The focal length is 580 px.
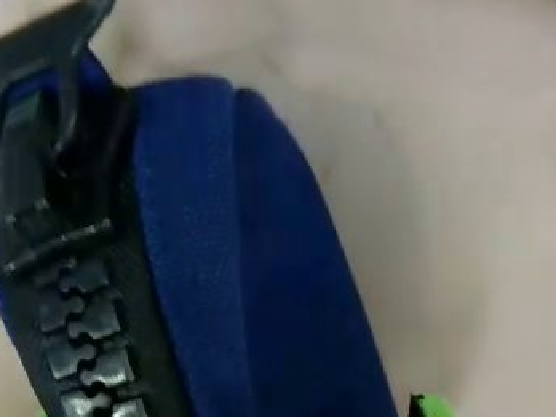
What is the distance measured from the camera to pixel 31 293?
0.09 m

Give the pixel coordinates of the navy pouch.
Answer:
[250,289]

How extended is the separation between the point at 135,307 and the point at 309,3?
0.380ft

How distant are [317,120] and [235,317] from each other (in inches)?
3.66

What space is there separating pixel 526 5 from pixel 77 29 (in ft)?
0.46

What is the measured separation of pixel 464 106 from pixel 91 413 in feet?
0.46

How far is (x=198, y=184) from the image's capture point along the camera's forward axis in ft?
0.31

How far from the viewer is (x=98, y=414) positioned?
8.6 centimetres

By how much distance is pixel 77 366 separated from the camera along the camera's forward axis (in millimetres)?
86

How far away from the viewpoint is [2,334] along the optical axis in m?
0.17

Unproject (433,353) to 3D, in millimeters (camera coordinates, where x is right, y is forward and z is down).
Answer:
(51, 181, 46)

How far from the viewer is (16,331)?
8.8 cm

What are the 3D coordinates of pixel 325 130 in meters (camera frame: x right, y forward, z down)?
(0.014, 0.171, -0.023)

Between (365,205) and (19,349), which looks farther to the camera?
(365,205)

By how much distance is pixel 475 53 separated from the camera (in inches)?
6.79

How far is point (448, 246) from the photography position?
0.18m
